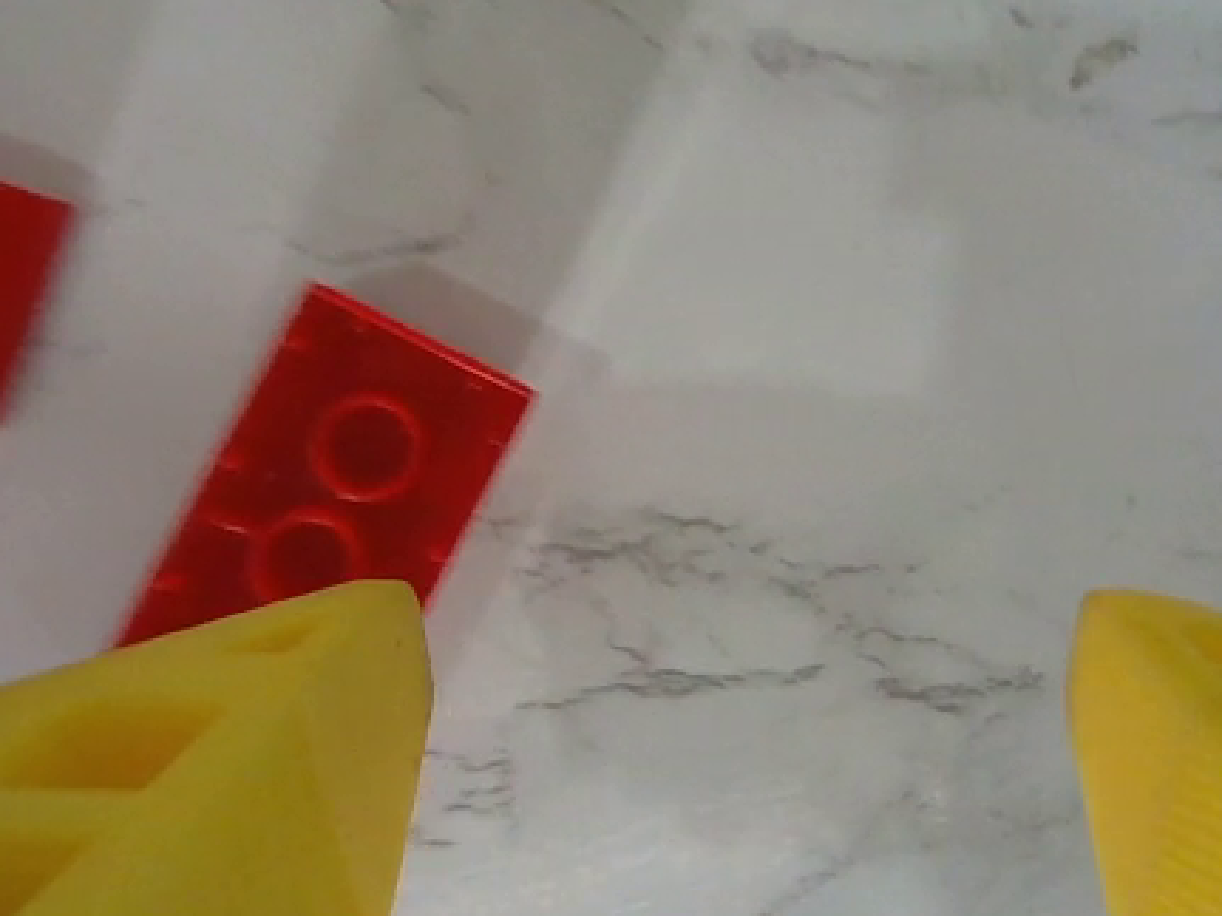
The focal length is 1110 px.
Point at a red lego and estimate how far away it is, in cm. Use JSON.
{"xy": [333, 472], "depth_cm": 14.0}
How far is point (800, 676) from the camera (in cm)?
17.6
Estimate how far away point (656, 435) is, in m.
0.17
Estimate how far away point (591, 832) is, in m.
0.17
